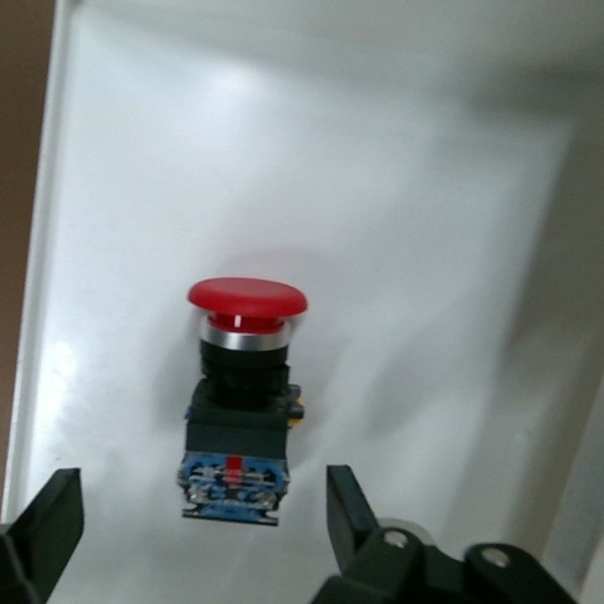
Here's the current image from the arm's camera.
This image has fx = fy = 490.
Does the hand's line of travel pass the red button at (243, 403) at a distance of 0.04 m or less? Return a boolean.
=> true
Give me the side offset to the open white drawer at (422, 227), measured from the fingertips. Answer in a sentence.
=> The lateral move that lines the hand up with the open white drawer at (422, 227) is 9 cm to the right.
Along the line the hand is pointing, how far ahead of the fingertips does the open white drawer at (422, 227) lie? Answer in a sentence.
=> Counting only the direction the gripper points, the open white drawer at (422, 227) is ahead of the jaw tips by 4 cm.
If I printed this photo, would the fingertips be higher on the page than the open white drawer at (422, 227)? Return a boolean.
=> False.
